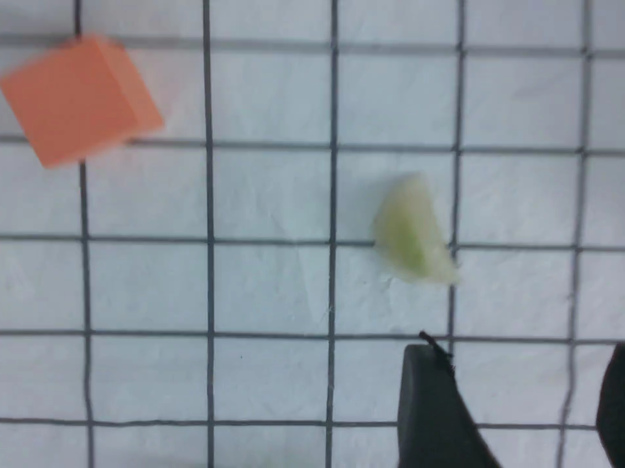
Is it more than 34 centimeters from the camera to the green dumpling near 411,234? Return a boolean.
=> false
The green dumpling near 411,234 and the surface at 52,370: distance in cm?
=> 15.2 centimeters
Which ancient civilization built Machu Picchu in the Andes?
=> The Inca
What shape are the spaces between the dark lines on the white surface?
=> Roughly square
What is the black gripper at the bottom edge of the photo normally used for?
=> Grasping and picking up objects
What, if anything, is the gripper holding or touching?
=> The gripper does not appear to be holding anything.
For the log: distance between the surface at 180,103 and the surface at 207,385 in cm?
=> 11.2 centimeters
Depth of the surface at 454,237 from the viewer in cm?
=> 23.6 centimeters
